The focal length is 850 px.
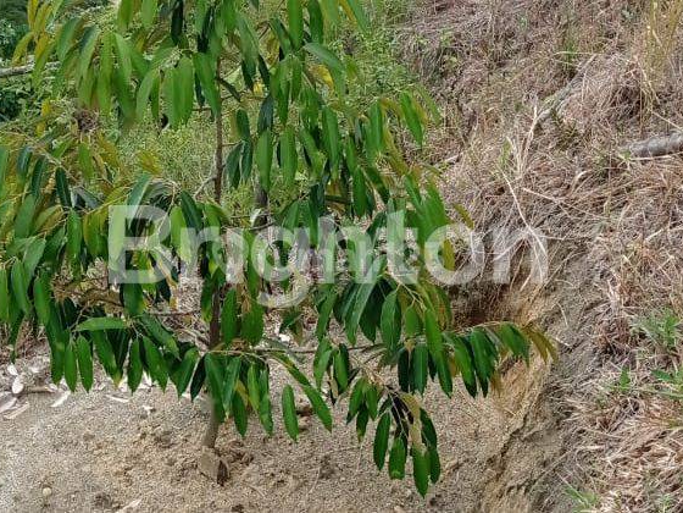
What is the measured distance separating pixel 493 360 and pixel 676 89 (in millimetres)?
1382

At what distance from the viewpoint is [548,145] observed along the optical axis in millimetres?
3080

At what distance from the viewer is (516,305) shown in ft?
8.85

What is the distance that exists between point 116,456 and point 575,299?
1.45 metres

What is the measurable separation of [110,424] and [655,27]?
2345 millimetres

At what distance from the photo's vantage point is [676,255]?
226 cm

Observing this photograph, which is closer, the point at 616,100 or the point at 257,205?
the point at 257,205

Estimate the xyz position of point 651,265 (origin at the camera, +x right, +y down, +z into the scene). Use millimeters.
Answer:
(818, 24, 2259)

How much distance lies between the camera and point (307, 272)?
10.1 ft

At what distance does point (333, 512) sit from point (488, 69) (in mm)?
2600

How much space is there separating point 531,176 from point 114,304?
1.57 metres

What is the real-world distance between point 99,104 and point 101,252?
282mm

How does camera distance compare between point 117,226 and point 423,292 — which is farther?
point 423,292

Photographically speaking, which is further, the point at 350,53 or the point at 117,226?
the point at 350,53

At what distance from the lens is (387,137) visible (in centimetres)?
186

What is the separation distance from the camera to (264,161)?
1.65m

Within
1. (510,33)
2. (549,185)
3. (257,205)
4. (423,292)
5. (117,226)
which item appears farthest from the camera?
(510,33)

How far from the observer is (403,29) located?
16.3 feet

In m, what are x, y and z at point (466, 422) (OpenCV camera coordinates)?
(0.38, 0.51, 2.63)

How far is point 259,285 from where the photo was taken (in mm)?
1820

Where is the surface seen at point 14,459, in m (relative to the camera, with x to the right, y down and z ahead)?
(-1.04, 0.64, 2.68)

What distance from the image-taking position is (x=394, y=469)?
75.4 inches

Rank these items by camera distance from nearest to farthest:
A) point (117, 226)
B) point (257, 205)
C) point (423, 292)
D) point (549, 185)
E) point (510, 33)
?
point (117, 226), point (423, 292), point (257, 205), point (549, 185), point (510, 33)
